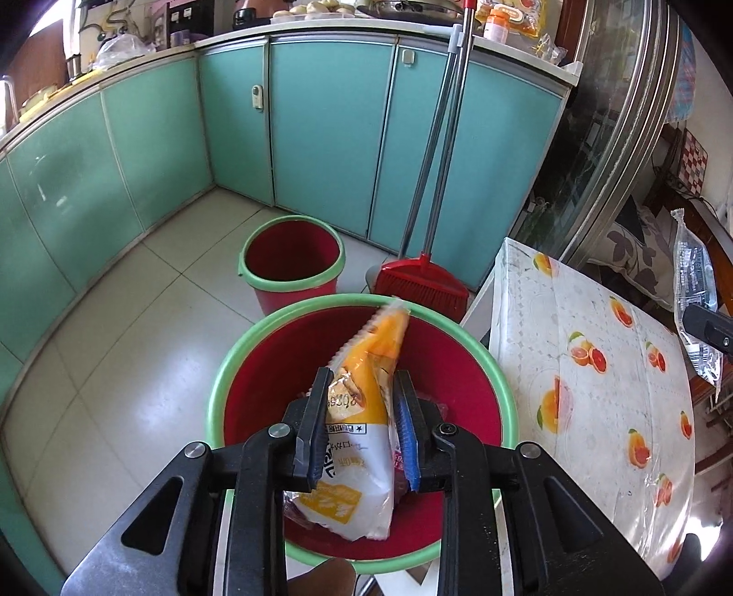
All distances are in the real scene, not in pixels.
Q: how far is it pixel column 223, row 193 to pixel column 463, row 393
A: Approximately 136.7 centimetres.
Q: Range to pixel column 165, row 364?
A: Approximately 66.3 centimetres.
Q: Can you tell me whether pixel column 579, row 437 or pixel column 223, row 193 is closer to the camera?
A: Pixel column 579, row 437.
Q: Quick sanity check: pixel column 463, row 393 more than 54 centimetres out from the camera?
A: No.
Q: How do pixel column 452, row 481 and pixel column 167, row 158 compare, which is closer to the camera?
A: Pixel column 452, row 481.
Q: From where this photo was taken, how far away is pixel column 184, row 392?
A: Approximately 62.8 centimetres.
